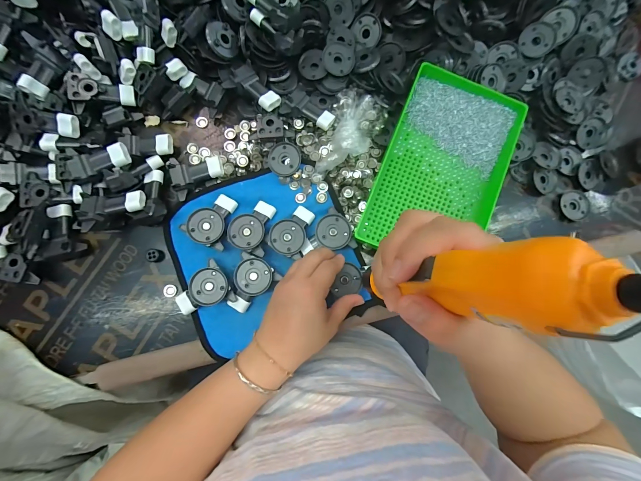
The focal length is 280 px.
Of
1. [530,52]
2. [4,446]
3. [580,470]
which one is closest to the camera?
[580,470]

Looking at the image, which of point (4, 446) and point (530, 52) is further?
point (530, 52)

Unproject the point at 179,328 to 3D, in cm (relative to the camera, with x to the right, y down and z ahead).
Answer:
(-17.3, 10.7, 33.9)

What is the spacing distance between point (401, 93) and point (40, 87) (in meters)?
0.448

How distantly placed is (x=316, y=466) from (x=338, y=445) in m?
0.024

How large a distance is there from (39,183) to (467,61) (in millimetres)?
559

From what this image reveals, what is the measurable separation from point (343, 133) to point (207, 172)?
177 millimetres

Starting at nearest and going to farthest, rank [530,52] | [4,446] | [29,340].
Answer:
[4,446], [29,340], [530,52]

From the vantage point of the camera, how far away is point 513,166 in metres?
0.385

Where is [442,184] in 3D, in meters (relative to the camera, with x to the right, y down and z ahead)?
(0.160, -0.073, 0.362)

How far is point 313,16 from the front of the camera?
35.4 cm

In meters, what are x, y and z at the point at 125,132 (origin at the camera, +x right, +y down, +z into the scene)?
(-0.252, -0.139, 0.357)

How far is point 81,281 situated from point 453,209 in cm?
47.4

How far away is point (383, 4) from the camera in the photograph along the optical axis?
36.7 centimetres

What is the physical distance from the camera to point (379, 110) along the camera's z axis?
0.367 m

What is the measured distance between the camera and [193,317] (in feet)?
1.111

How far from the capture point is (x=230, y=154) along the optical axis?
1.202 feet

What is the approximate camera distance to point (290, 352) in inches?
10.43

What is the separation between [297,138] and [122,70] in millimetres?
228

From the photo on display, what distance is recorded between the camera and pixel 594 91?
384 mm

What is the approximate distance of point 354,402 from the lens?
28.3 cm

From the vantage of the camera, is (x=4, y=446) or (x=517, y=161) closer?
(x=4, y=446)
